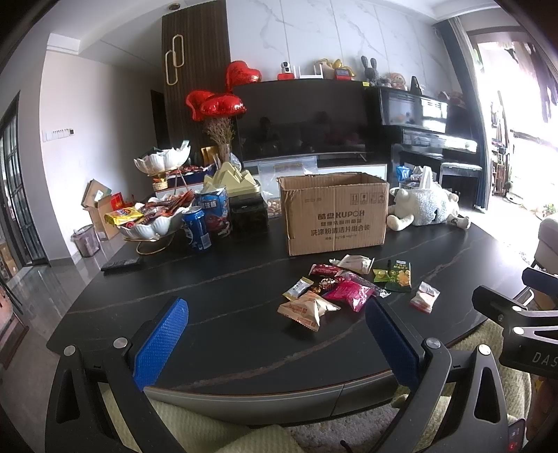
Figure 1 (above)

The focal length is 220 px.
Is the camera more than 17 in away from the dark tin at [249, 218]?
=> yes
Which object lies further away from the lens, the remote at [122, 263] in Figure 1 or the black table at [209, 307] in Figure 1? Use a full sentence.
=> Comparing the remote at [122, 263] in Figure 1 with the black table at [209, 307] in Figure 1, the object at greater depth is the remote.
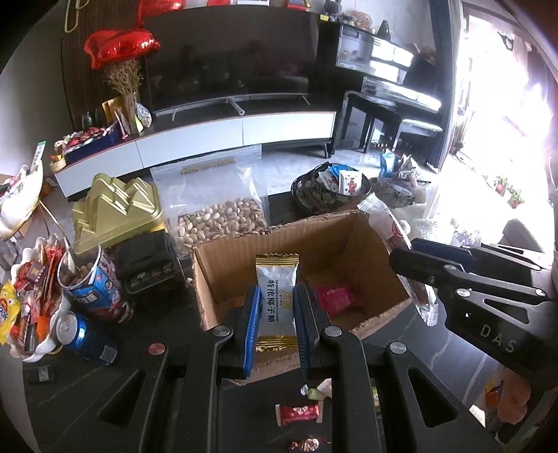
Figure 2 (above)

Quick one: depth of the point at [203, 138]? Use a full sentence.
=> Relative to the camera, the point at [203, 138] sits at a depth of 43.6 in.
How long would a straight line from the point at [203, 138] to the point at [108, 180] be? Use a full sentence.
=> Measured in 3D, the distance from the point at [203, 138] to the point at [108, 180] is 38.0 in.
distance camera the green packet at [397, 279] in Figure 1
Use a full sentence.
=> The distance between the lens and the green packet at [397, 279] in Figure 1 is 13.8 in.
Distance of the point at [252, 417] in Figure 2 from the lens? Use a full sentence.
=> The distance between the lens and the point at [252, 417] in Figure 2 is 8.7 in.
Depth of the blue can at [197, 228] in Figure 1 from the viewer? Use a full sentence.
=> The blue can at [197, 228] in Figure 1 appears at a camera distance of 20.0 in.
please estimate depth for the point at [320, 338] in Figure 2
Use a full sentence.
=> The distance from the camera to the point at [320, 338] in Figure 2 is 2.9 in.
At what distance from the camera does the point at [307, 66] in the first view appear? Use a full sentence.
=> The camera sees the point at [307, 66] in the first view at a depth of 58.6 in.
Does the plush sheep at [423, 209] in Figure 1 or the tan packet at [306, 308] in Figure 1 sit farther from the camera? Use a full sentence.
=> As for the plush sheep at [423, 209] in Figure 1 and the tan packet at [306, 308] in Figure 1, the farther away is the plush sheep.
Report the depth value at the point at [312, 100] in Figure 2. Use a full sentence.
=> The point at [312, 100] in Figure 2 sits 55.9 in from the camera.
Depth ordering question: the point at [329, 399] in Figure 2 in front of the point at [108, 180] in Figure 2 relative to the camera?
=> yes
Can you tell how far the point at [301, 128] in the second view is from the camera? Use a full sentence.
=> The range from the camera to the point at [301, 128] in the second view is 51.4 in.
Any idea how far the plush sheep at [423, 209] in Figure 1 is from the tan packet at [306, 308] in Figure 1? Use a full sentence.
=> The plush sheep at [423, 209] in Figure 1 and the tan packet at [306, 308] in Figure 1 are 18.5 in apart.
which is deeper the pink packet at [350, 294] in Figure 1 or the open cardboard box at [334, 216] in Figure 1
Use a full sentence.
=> For the pink packet at [350, 294] in Figure 1 versus the open cardboard box at [334, 216] in Figure 1, the deeper object is the open cardboard box.
